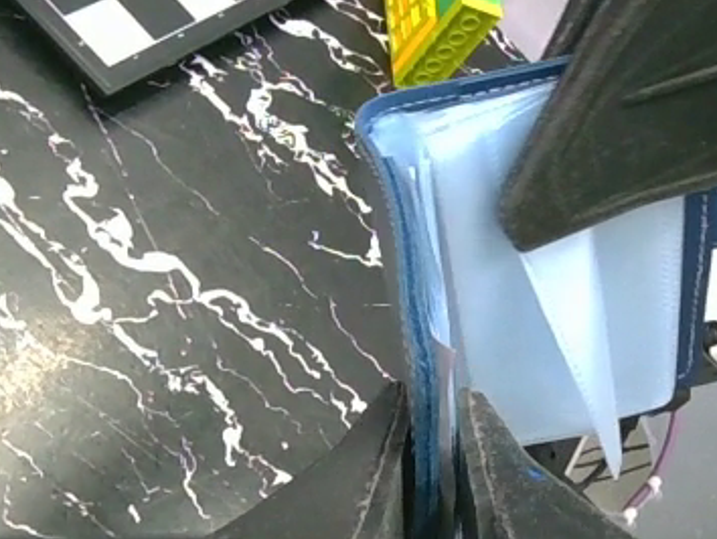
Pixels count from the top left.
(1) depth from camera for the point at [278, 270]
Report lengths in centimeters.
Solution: around 48.7 cm
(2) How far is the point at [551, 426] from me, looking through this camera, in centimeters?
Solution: around 19.3 cm
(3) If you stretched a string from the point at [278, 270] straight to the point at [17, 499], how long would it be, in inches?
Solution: around 7.4 in
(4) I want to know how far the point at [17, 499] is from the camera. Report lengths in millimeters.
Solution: around 371 mm
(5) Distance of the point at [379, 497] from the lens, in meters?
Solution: around 0.091 m
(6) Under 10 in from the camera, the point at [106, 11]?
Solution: no
